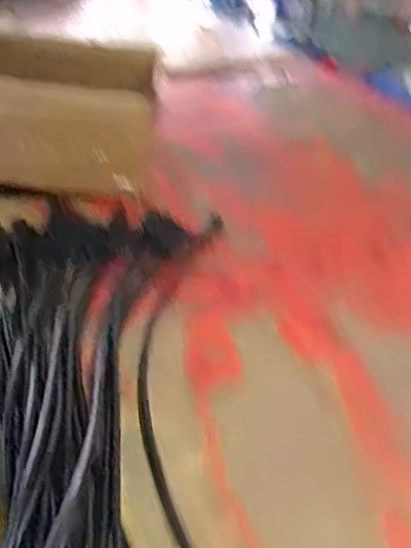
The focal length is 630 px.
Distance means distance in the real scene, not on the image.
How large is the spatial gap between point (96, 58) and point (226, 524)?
0.90m

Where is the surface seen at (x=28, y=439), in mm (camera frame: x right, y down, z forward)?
(-166, 155, 588)

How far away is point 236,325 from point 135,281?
0.15m

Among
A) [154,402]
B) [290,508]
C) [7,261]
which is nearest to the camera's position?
[290,508]

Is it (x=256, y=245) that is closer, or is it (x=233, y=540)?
(x=233, y=540)

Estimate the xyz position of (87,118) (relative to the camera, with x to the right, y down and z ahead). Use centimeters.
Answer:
(-18.2, -24.0, 95.0)

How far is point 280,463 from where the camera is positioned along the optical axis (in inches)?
23.44

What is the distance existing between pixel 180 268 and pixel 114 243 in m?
0.12

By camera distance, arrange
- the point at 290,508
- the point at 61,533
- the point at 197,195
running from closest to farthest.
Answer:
1. the point at 61,533
2. the point at 290,508
3. the point at 197,195

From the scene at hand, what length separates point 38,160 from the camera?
972 millimetres

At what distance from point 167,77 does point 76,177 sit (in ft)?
2.62

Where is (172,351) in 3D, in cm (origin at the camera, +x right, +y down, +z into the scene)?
(-3.7, 8.6, 71.3)

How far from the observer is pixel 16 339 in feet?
2.24

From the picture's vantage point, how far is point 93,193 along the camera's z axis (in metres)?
1.02

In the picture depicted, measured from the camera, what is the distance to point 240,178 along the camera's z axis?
1.09 m

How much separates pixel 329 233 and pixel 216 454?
518 millimetres

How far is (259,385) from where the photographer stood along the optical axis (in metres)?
0.68

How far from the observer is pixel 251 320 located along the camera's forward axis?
0.78m

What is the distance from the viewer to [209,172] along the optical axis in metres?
1.08

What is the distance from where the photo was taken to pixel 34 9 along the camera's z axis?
104.41 inches

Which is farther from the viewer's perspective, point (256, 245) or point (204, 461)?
point (256, 245)

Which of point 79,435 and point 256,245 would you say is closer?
point 79,435

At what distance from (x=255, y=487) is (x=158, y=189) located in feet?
1.90
